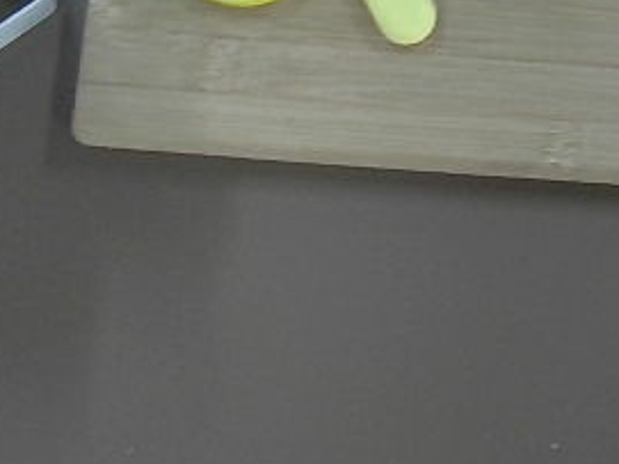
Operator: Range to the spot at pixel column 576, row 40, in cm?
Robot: Roughly 41.0 centimetres from the viewpoint.
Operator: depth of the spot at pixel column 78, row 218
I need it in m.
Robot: Estimated at 0.418 metres.
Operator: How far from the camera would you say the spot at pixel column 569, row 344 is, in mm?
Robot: Looks like 402 millimetres.
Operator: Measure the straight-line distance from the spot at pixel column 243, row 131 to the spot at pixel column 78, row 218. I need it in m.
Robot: Somewhere around 0.073 metres.
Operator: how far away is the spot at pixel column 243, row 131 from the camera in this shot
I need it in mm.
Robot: The camera is 407 millimetres from the spot at pixel column 243, row 131.
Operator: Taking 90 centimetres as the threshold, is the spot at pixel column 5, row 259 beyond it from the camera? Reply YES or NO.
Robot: NO
